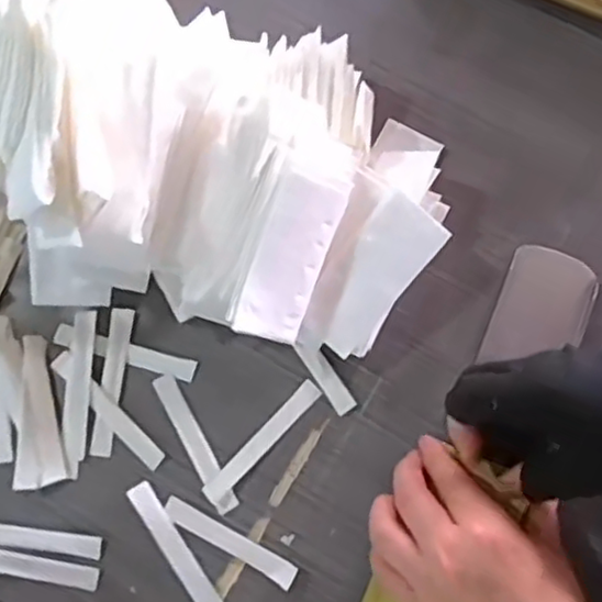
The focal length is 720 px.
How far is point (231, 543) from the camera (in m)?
0.427
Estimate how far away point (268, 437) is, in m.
0.442
